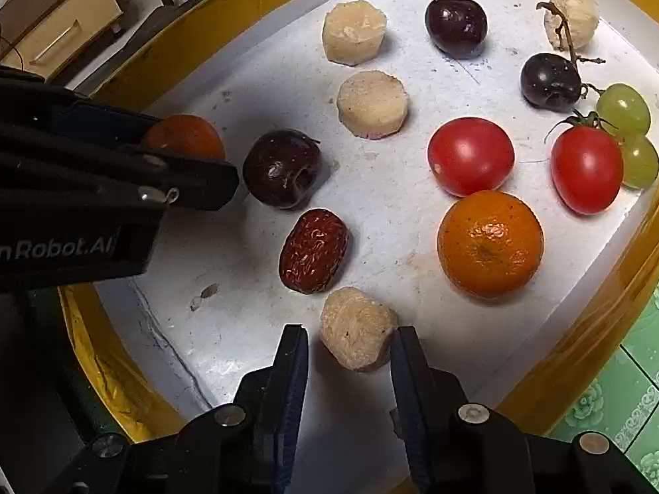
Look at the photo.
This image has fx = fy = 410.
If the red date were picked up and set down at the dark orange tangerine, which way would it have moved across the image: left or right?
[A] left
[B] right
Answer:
[A] left
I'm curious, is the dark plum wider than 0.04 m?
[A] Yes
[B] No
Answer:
[B] No
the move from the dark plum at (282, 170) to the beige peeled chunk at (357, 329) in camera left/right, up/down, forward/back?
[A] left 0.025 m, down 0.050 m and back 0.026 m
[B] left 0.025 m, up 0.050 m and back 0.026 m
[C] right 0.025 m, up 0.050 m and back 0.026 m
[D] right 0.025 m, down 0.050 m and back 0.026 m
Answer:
[D] right 0.025 m, down 0.050 m and back 0.026 m
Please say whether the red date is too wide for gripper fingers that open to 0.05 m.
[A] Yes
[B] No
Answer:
[B] No
